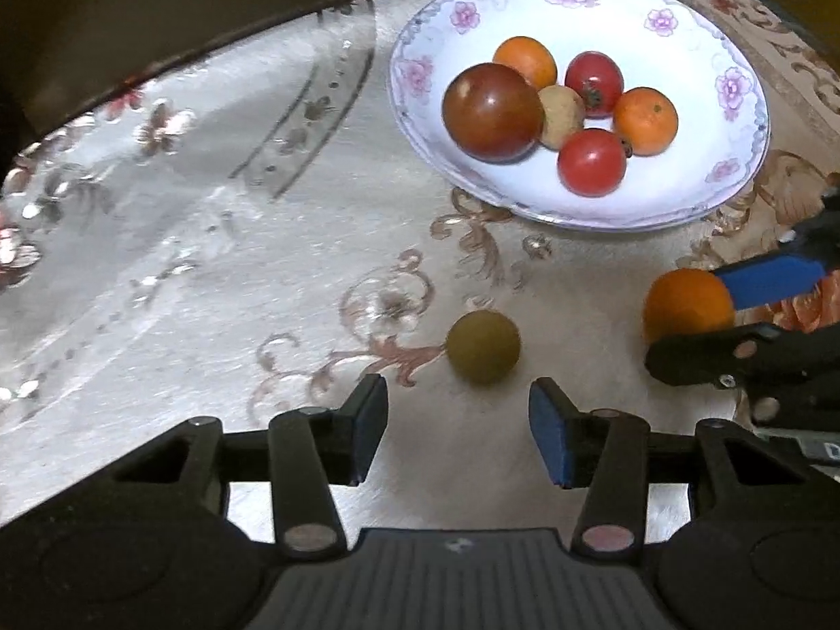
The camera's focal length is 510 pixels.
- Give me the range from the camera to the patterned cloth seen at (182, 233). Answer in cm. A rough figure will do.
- Approx. 21 cm
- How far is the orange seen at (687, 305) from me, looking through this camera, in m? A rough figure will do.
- Approx. 0.15 m
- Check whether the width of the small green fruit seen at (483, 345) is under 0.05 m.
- Yep
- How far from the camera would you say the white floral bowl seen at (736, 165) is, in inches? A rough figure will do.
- Approx. 7 in
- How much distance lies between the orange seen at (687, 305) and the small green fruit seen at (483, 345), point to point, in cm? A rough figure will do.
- Approx. 7 cm
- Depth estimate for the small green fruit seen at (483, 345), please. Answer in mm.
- Approx. 169 mm
